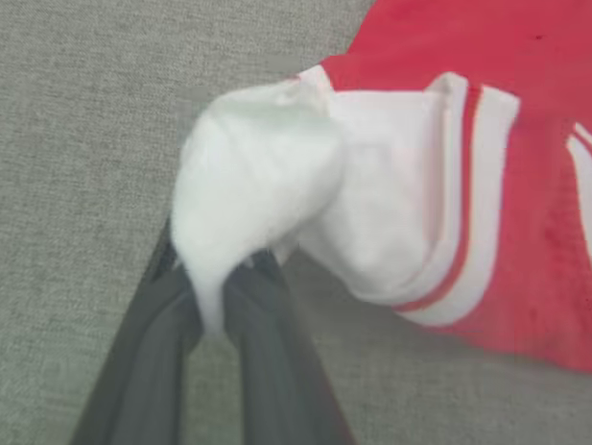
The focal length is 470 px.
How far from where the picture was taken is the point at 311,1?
19.6 centimetres

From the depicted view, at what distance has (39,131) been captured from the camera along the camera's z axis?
147 millimetres

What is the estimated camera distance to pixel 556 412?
157 millimetres

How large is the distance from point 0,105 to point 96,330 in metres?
0.08

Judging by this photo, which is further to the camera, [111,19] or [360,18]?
[360,18]

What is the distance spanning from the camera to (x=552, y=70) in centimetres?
21.1

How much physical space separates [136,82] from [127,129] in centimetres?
2.0

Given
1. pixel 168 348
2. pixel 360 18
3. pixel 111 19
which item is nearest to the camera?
pixel 168 348

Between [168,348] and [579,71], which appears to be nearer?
[168,348]

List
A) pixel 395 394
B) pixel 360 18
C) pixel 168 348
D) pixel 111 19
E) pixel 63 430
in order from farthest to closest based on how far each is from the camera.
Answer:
pixel 360 18 → pixel 111 19 → pixel 395 394 → pixel 63 430 → pixel 168 348

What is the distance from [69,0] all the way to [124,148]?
74mm

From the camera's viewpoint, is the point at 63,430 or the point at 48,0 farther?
the point at 48,0

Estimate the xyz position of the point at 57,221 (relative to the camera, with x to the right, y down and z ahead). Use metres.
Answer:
(-0.074, 0.000, 0.139)

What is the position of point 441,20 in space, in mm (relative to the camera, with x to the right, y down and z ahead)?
(64, -89, 208)

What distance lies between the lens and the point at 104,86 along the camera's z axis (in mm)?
158

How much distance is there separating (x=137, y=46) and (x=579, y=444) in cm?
19.6

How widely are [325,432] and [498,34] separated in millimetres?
207

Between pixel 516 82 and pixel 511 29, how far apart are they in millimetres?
35

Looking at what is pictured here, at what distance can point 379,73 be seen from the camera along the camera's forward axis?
185 mm

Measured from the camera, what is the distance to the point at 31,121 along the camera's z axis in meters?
0.15

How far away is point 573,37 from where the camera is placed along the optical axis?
0.23 meters

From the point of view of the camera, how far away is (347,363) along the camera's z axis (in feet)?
0.48

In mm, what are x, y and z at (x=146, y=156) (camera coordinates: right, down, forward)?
(-50, -22, 153)
